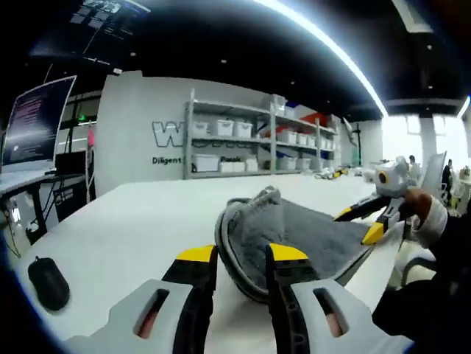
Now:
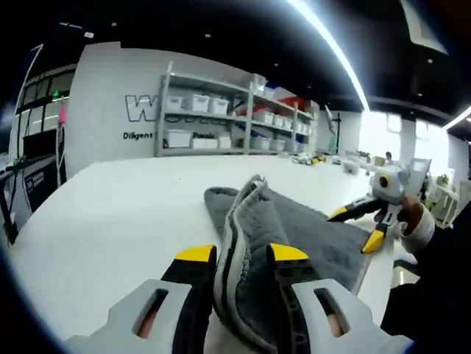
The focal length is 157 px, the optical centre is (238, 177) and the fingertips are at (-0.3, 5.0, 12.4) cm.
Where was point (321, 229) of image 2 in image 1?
[324, 227]
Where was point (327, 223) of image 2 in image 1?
[332, 223]
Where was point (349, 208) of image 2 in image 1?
[354, 207]
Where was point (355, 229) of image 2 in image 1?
[357, 226]
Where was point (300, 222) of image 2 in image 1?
[305, 223]
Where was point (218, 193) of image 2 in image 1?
[233, 202]
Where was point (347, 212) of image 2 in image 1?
[352, 211]
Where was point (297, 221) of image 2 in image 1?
[303, 222]
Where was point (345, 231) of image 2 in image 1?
[348, 228]
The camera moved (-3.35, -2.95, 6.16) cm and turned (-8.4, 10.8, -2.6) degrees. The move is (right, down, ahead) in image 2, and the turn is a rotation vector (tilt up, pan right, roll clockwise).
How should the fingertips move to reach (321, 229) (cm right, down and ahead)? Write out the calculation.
Match in image 1: (324, 227)
Lens distortion: large, but it mostly cancels out here
Without the rotation = (324, 227) rotated by (8.4, -10.8, 2.6) degrees = (285, 203)
Disparity in x = 285 - 321 = -36 px
Pixels from centre = 285 - 238 = 47 px
Depth = (focal length * move right - pixels from centre * move ahead) / disparity = (157 * (-3.35) - 47 * 6.16) / (-36) = (-525.95 - 289.52) / (-36) = -815.47 / (-36) = 22.7 cm
Right of the camera ≈ 13.9 cm
Down from the camera ≈ 8.9 cm
From the fingertips = (right, down, depth) - fingertips = (13.9, 8.9, 22.7) - (-0.3, 5.0, 12.4) = (14.2, 3.9, 10.3) cm
Would closing now pinch that exact spot? no
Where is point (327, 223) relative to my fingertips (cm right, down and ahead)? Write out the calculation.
Match in image 1: (332, 223)
Lens distortion: large, but it mostly cancels out here
Without the rotation = (332, 223) rotated by (8.4, -10.8, 2.6) degrees = (292, 199)
Disparity in x = 292 - 327 = -35 px
Pixels from centre = 292 - 238 = 54 px
Depth = (focal length * move right - pixels from centre * move ahead) / disparity = (157 * (-3.35) - 54 * 6.16) / (-35) = (-525.95 - 332.64) / (-35) = -858.59 / (-35) = 24.5 cm
Right of the camera ≈ 16.2 cm
Down from the camera ≈ 8.6 cm
From the fingertips = (right, down, depth) - fingertips = (16.2, 8.6, 24.5) - (-0.3, 5.0, 12.4) = (16.5, 3.6, 12.1) cm
Would closing now pinch that exact spot? no
